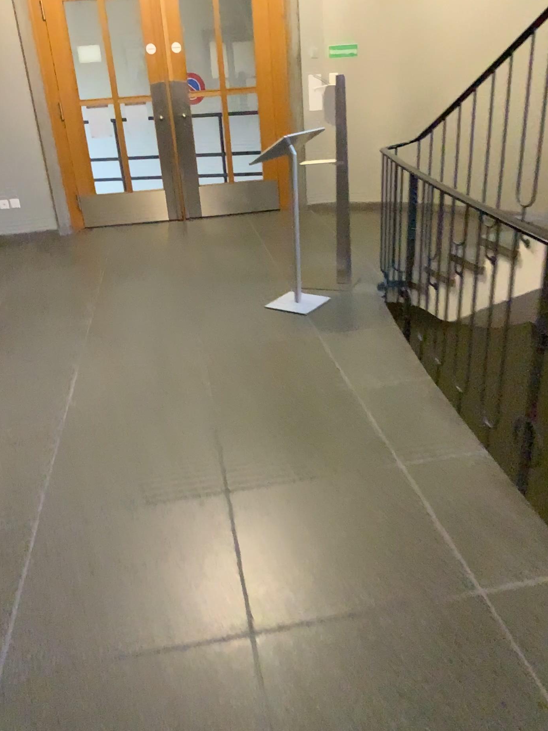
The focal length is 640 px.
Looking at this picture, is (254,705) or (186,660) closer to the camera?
(254,705)

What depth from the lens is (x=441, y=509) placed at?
7.33 feet

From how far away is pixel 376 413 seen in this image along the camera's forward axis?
2853mm

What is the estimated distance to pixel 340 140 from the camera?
4.05 metres

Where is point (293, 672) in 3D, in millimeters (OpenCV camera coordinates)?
(50, 804, 1676)

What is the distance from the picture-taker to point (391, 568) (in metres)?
2.00

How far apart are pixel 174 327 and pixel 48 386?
2.97 feet

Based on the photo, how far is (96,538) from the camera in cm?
221

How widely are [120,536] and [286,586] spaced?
631mm

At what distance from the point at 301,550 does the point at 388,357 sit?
4.97 feet

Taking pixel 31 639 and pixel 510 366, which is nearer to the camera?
pixel 31 639

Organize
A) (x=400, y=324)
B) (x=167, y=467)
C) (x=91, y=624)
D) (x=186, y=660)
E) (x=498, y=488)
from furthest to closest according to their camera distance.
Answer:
(x=400, y=324) → (x=167, y=467) → (x=498, y=488) → (x=91, y=624) → (x=186, y=660)

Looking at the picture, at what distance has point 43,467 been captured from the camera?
2.64m

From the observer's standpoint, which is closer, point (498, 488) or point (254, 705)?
point (254, 705)

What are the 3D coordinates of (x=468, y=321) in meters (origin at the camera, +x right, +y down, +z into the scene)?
(0.83, -0.19, 2.70)

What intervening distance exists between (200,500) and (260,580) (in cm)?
48

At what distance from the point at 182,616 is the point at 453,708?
2.55 feet

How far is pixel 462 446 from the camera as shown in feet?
8.45

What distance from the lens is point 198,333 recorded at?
3832 mm

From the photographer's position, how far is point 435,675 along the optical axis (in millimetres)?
1641

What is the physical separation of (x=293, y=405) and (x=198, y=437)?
1.59ft

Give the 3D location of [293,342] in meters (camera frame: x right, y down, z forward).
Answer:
(0.11, -0.13, 3.62)

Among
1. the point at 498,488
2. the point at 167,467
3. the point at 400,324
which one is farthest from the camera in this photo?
the point at 400,324
